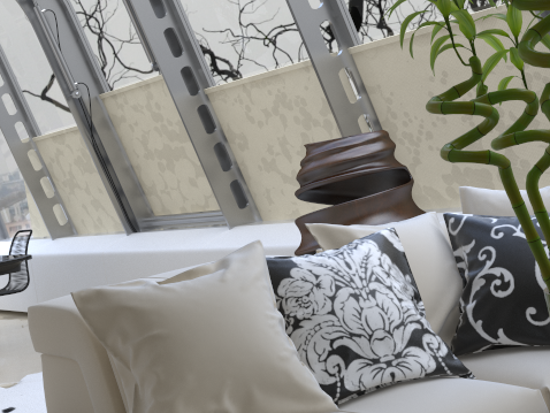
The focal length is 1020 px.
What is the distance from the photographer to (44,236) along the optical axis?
10.5 m

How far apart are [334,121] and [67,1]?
2.97 meters

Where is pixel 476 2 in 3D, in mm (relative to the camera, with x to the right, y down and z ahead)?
(1006, -1025, 5248)

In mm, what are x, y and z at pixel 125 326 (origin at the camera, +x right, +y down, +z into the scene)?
(-417, 335, 2841)

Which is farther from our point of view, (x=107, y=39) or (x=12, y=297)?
(x=12, y=297)

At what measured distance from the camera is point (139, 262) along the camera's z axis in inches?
312

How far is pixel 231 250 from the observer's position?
6.88 m

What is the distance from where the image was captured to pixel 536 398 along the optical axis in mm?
2915

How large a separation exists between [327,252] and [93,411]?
34.6 inches

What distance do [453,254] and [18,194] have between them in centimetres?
790

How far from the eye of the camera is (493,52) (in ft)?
17.2

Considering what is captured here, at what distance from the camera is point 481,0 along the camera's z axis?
5224 millimetres

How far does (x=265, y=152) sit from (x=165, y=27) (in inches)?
44.4

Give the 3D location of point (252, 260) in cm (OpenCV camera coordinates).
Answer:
(-7, 16, 303)

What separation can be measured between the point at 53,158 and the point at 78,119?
1317 millimetres

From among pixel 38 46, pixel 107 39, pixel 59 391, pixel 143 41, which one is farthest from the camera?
pixel 38 46

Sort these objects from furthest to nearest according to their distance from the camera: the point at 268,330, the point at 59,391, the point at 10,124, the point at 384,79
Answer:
1. the point at 10,124
2. the point at 384,79
3. the point at 59,391
4. the point at 268,330

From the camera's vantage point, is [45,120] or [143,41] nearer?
[143,41]

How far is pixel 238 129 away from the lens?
7.12 metres

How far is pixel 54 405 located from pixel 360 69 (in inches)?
126

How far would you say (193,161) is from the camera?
25.4ft

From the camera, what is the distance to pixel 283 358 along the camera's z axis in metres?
2.83

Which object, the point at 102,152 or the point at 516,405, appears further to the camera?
the point at 102,152
